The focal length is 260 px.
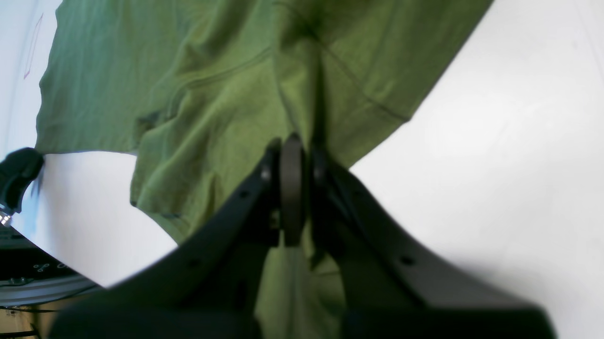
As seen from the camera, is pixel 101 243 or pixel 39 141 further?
pixel 39 141

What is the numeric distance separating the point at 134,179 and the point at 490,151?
0.780ft

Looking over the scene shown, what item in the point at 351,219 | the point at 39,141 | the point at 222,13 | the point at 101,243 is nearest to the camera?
the point at 351,219

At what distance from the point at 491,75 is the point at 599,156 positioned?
0.045 m

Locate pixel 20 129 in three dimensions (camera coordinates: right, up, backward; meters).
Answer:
(-0.498, 0.071, -0.448)

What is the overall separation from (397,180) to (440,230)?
0.089 feet

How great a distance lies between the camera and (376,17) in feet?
0.409

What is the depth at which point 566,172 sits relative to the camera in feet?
0.293

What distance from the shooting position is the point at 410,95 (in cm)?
11.7

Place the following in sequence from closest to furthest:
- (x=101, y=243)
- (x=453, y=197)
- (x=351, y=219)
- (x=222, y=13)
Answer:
(x=351, y=219), (x=453, y=197), (x=222, y=13), (x=101, y=243)

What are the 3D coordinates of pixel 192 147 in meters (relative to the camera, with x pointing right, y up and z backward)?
(-0.073, 0.015, -0.171)

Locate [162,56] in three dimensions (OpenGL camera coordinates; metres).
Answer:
(-0.115, 0.093, -0.211)

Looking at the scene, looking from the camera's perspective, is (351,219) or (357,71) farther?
(357,71)

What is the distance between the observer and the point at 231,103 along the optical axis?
163mm

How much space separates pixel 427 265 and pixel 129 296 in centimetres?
6.0

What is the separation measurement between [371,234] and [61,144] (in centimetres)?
41.5

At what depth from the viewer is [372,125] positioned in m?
0.125

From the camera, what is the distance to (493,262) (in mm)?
98

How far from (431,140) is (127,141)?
0.241m

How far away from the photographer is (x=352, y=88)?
0.423ft

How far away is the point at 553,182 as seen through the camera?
91 mm

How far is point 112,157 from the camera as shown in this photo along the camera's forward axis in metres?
0.241

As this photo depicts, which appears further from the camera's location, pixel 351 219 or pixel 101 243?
pixel 101 243
